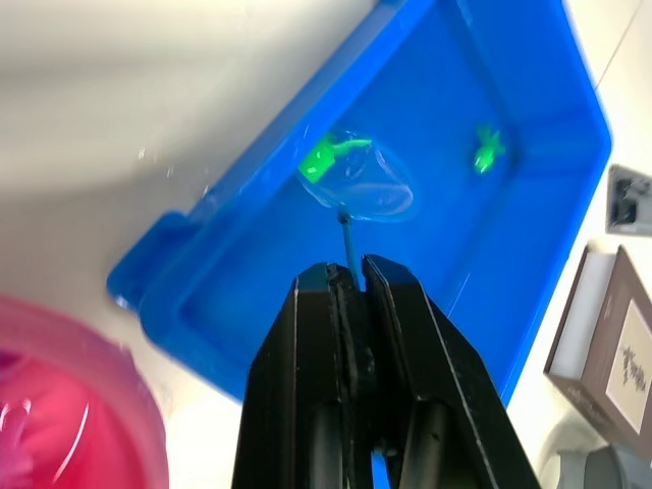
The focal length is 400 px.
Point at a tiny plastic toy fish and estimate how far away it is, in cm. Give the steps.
Position in the image: (490, 148)
Opposite edges: (488, 169), (491, 131)
Size in pixels = sqrt((491 - 488)^2 + (169 - 131)^2) = 38 px
Real size ≈ 2.9 cm
Distance = focal length * real size / size in pixels = 400 * 2.9 / 38 = 30.5 cm
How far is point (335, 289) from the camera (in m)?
0.08
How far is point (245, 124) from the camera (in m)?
0.19
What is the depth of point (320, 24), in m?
0.21
